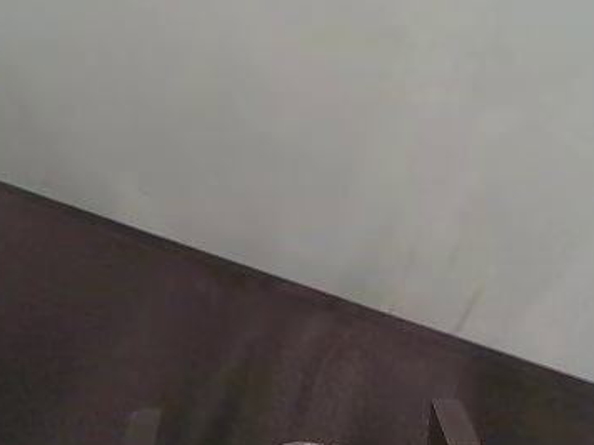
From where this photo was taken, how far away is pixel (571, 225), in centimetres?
Maybe 69.5 centimetres.
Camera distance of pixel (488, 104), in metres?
Its depth is about 0.623 metres.
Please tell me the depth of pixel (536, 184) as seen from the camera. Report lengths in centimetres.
Its depth is about 67.0 centimetres.
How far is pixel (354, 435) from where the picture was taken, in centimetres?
Estimated at 25.0 centimetres.
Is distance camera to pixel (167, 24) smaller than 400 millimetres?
No.
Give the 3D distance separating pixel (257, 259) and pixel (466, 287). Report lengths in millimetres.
Approximately 260 millimetres.
